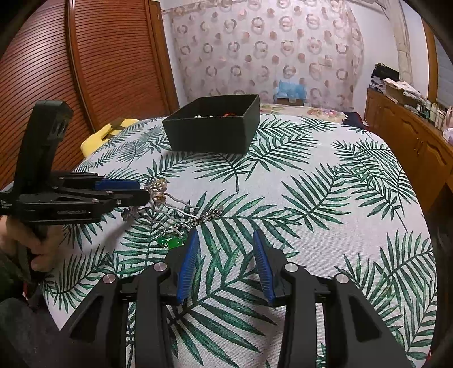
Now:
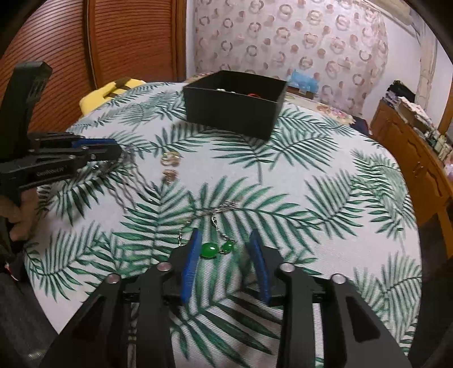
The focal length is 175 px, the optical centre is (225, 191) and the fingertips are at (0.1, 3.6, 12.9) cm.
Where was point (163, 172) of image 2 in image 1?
[153, 197]
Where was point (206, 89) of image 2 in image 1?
[183, 119]
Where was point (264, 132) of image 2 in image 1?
[240, 146]
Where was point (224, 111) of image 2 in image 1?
[201, 136]
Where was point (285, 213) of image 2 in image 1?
[262, 214]
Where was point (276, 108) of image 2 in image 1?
[244, 122]
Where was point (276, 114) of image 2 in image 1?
[250, 127]
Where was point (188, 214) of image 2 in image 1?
[174, 228]
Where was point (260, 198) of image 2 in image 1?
[237, 205]
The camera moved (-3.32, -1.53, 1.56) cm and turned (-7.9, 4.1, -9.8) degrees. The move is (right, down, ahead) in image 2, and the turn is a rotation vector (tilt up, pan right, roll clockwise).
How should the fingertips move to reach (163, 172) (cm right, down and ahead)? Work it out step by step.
Match in image 1: (153, 197)
Lens distortion: small
With the camera's turn undone = (153, 197) rotated by (7.9, -4.1, 9.8) degrees = (139, 159)
Disparity in x = 139 - 163 = -24 px
Pixels from centre = 139 - 225 = -86 px
Depth = (focal length · move right - pixels from centre · move ahead) / disparity = (175 · (-3.32) - (-86) · 1.56) / (-24) = (-581 - (-134.16)) / (-24) = -446.84 / (-24) = 18.6 cm
Right of the camera ≈ -6.9 cm
Down from the camera ≈ -2.1 cm
Offset = (right, down, depth) - fingertips = (-6.9, -2.1, 18.6) - (0.1, 3.6, 12.9) = (-7.0, -5.7, 5.7) cm
Between the fingers? no
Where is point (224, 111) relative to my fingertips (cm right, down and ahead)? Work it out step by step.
Match in image 1: (201, 136)
Lens distortion: small
With the camera's turn undone = (201, 136) rotated by (7.9, -4.1, 9.8) degrees = (199, 103)
Disparity in x = 199 - 224 = -25 px
Pixels from centre = 199 - 225 = -26 px
Depth = (focal length · move right - pixels from centre · move ahead) / disparity = (175 · (-3.32) - (-26) · 1.56) / (-25) = (-581 - (-40.56)) / (-25) = -540.44 / (-25) = 21.6 cm
Right of the camera ≈ -0.1 cm
Down from the camera ≈ -10.5 cm
Offset = (right, down, depth) - fingertips = (-0.1, -10.5, 21.6) - (0.1, 3.6, 12.9) = (-0.2, -14.1, 8.7) cm
Between the fingers? no
